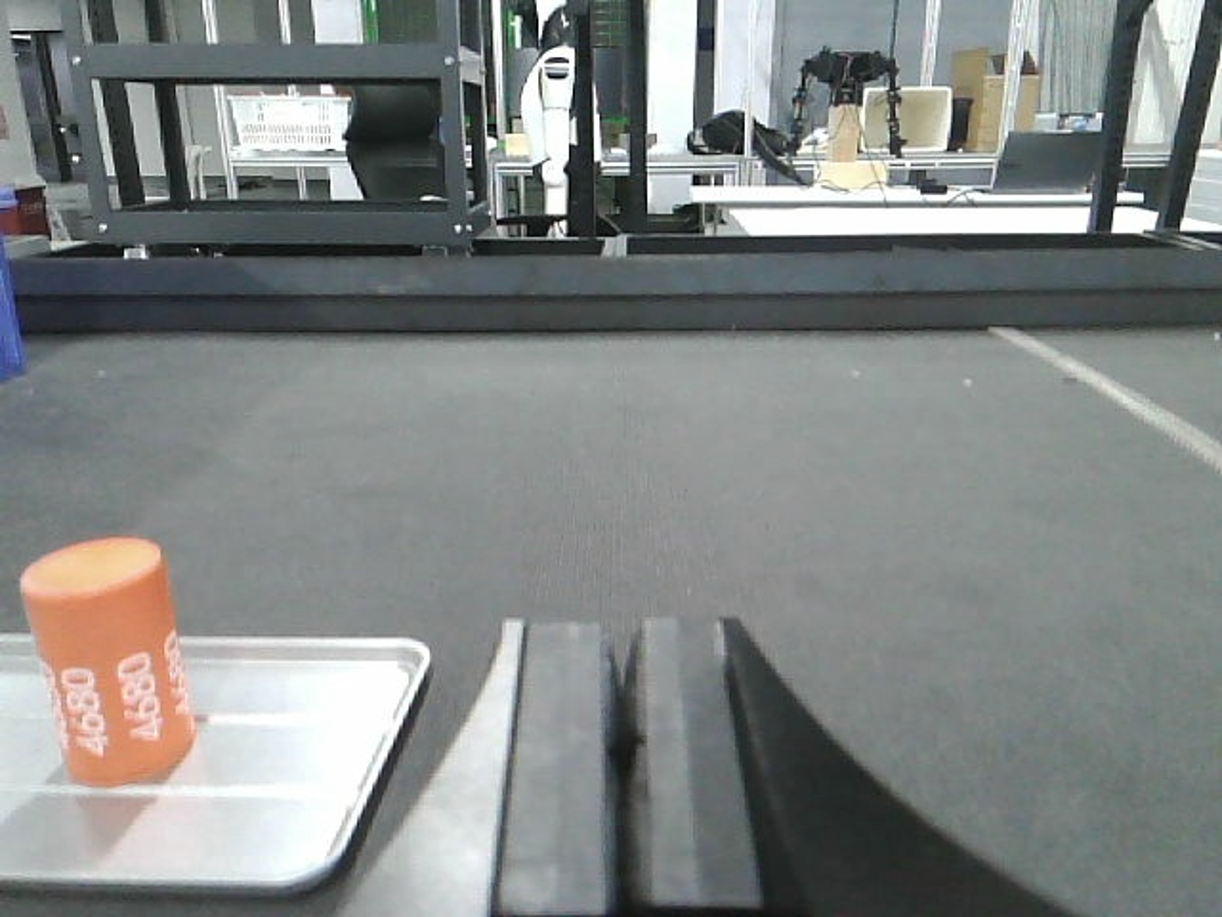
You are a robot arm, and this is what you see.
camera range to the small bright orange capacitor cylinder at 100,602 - 33 cm
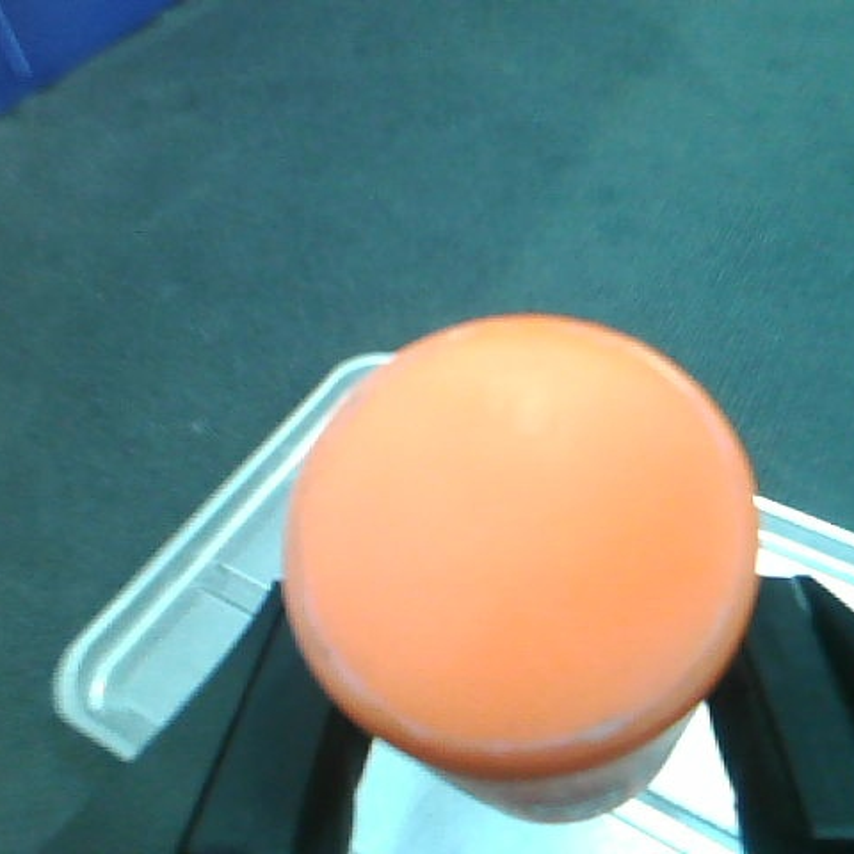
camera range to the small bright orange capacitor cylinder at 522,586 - 7 cm
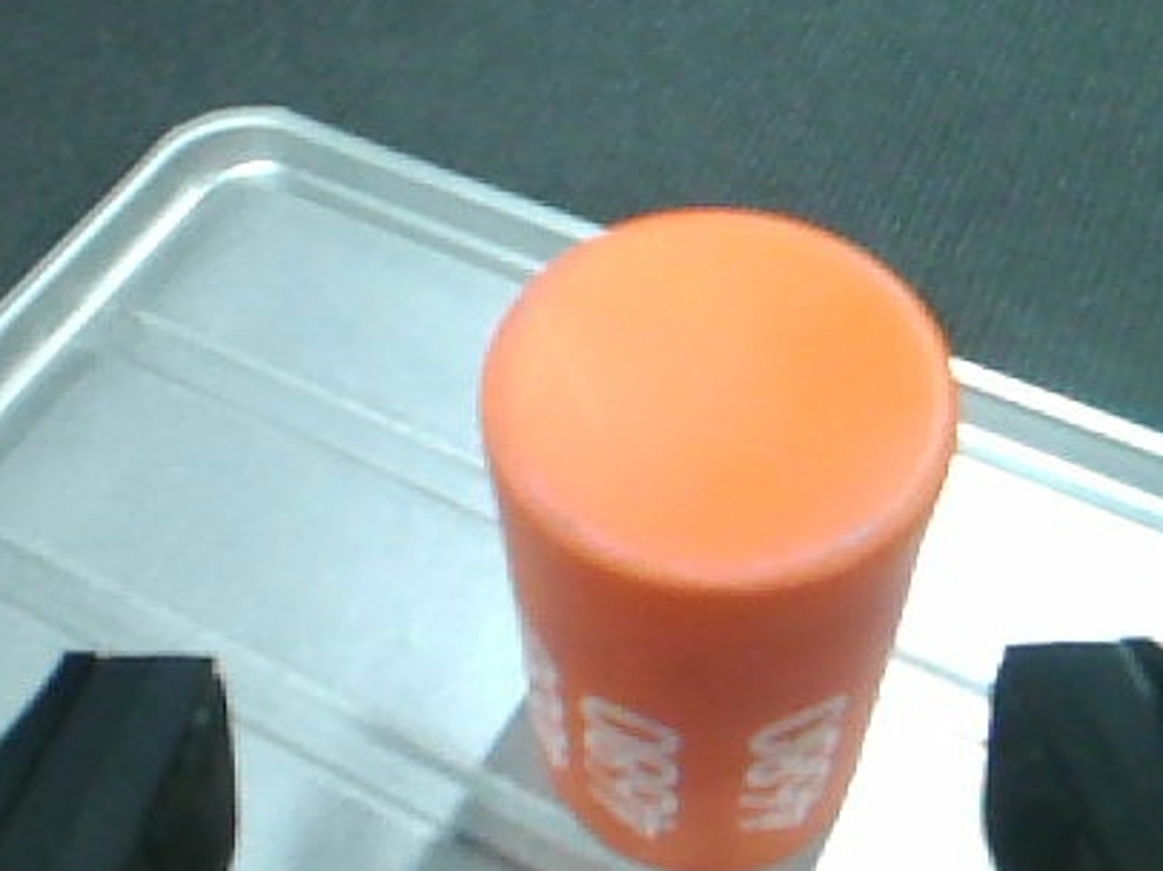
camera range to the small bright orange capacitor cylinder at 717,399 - 14 cm
